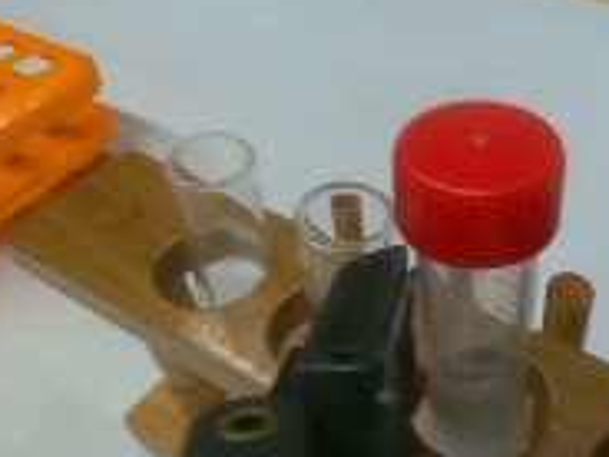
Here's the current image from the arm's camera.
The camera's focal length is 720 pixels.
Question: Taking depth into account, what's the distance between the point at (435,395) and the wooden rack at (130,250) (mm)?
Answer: 82

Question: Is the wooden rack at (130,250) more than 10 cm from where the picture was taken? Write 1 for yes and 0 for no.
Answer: 1

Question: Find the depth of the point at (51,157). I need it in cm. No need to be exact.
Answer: 30

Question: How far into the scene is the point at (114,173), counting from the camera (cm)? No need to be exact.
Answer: 17

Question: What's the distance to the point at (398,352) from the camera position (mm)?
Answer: 79

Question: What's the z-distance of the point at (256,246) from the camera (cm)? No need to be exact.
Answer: 13

